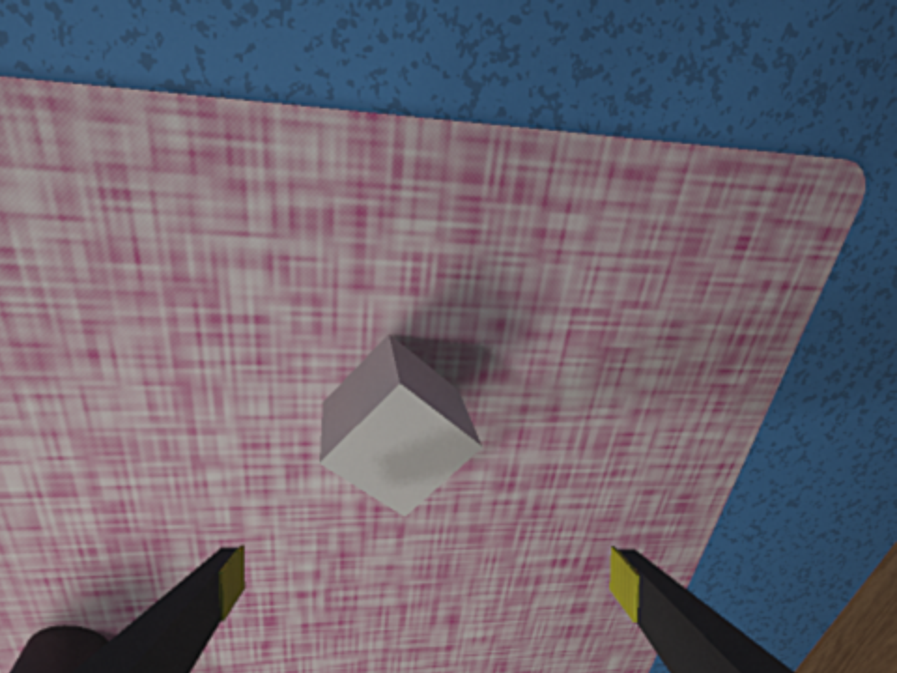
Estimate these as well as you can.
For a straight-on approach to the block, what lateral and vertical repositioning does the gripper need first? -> For a straight-on approach to the block, shift the end effector 1.0 centimetres left and 2.8 centimetres up.
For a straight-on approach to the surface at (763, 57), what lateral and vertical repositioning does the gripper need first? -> For a straight-on approach to the surface at (763, 57), shift the end effector 12.5 centimetres right and 16.3 centimetres up.
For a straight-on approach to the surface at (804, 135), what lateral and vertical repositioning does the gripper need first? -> For a straight-on approach to the surface at (804, 135), shift the end effector 15.1 centimetres right and 14.0 centimetres up.
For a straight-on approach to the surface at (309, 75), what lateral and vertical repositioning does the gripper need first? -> For a straight-on approach to the surface at (309, 75), shift the end effector 3.9 centimetres left and 14.8 centimetres up.
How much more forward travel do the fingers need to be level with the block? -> The approach depth from the fingertips to the block is about 4.7 centimetres.
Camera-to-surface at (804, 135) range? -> The camera depth at the surface at (804, 135) is 20.2 centimetres.
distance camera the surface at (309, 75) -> The photo places the surface at (309, 75) at a depth of 16.9 centimetres.
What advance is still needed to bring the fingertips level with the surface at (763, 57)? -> The axial distance from the jaws to the surface at (763, 57) is 6.1 centimetres.
